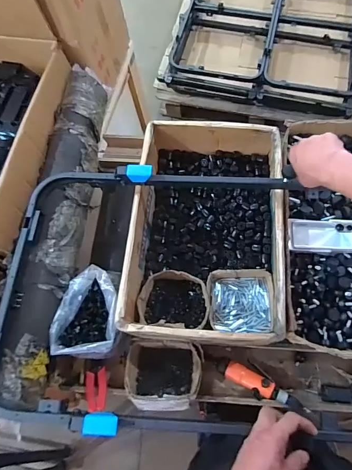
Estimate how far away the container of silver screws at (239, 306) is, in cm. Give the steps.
Edge pixels: (209, 301), (273, 301)
Real size parallel to the image plane ~ 15.3 cm
Apparent size = 273 - 209 = 64 px
Focal length ~ 340 px
Distance = focal length * real size / apparent size = 340 * 15.3 / 64 = 81.3 cm
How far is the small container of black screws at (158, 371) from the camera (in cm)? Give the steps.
Edge pixels: (124, 376), (202, 376)
Real size parallel to the image plane ~ 18.2 cm
Apparent size = 202 - 124 = 78 px
Distance = focal length * real size / apparent size = 340 * 18.2 / 78 = 79.3 cm
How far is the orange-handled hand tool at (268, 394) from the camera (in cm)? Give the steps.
Edge pixels: (224, 366), (313, 417)
Real size parallel to the image plane ~ 24.0 cm
Apparent size = sqrt((313 - 224)**2 + (417 - 366)**2) = 103 px
Distance = focal length * real size / apparent size = 340 * 24.0 / 103 = 79.2 cm
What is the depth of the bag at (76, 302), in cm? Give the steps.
Edge pixels: (91, 265), (91, 359)
Real size parallel to the image plane ~ 20.7 cm
Apparent size = 359 - 265 = 94 px
Distance = focal length * real size / apparent size = 340 * 20.7 / 94 = 74.9 cm
